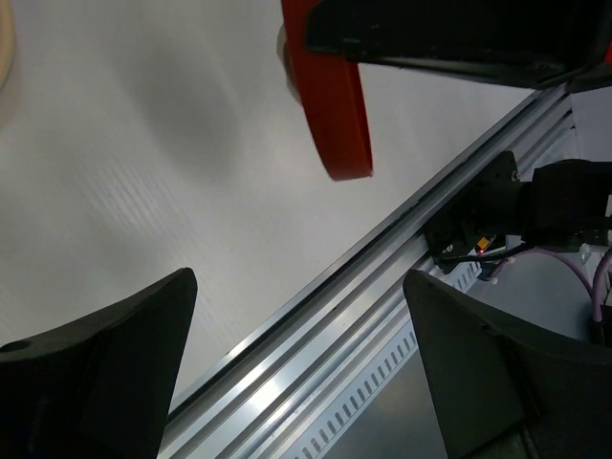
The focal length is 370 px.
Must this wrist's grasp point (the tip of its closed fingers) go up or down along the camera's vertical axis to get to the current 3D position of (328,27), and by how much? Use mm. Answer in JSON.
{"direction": "up", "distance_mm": 89}

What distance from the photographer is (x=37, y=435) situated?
0.214 ft

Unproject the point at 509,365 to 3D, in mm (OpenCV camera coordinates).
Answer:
(42, 28, 77)

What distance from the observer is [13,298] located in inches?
8.59

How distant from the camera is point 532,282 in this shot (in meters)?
0.57

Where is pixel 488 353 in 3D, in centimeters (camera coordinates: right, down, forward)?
(4.2, 2.8, 8.5)

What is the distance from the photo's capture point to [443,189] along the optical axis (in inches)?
17.08

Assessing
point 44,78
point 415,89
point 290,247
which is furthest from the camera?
point 415,89

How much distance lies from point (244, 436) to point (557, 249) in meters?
0.35

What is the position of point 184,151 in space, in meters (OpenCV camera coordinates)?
(-0.089, -0.059, 0.268)

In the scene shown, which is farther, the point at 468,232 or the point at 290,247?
the point at 468,232

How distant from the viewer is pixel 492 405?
0.273 feet

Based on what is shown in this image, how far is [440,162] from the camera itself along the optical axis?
1.404 ft

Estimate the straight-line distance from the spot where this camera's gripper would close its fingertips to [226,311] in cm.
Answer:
16.3

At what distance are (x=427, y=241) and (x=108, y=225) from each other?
0.32 metres

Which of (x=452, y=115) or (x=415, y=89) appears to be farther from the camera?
(x=452, y=115)

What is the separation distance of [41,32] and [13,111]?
50mm

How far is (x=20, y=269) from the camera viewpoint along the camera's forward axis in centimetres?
21.9

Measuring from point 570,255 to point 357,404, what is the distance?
0.47 meters

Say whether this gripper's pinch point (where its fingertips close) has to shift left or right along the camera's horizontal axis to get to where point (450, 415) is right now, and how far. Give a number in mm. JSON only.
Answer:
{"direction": "right", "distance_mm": 43}

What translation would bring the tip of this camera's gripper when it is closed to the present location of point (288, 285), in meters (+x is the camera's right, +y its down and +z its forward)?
(-0.015, 0.026, 0.175)

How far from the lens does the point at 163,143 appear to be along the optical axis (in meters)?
0.26

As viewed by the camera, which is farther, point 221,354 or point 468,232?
point 468,232

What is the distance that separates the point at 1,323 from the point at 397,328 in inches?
13.38

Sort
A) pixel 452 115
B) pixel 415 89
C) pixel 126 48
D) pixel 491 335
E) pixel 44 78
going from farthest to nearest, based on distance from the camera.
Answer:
1. pixel 452 115
2. pixel 415 89
3. pixel 126 48
4. pixel 44 78
5. pixel 491 335

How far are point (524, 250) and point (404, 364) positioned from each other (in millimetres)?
185

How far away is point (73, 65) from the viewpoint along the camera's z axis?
22.7 cm
